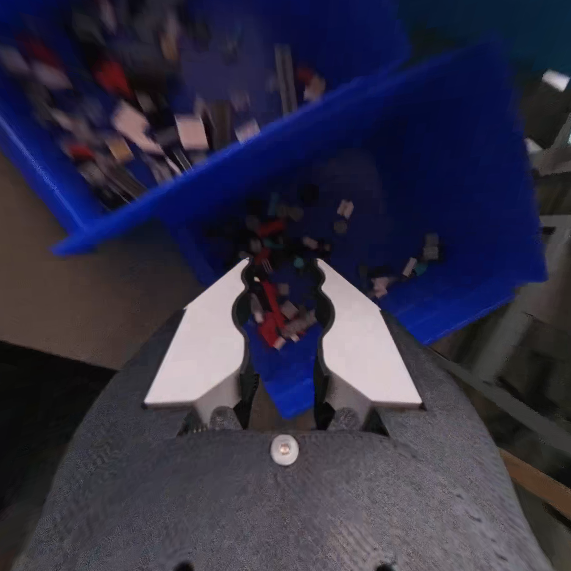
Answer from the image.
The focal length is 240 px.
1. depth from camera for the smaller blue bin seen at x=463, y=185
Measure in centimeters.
roughly 24.7 cm
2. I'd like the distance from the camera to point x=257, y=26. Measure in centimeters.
roughly 22.9 cm
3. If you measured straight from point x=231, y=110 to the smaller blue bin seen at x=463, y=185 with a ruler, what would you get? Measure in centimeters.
roughly 24.8 cm
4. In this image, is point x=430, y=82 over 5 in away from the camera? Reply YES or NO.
YES
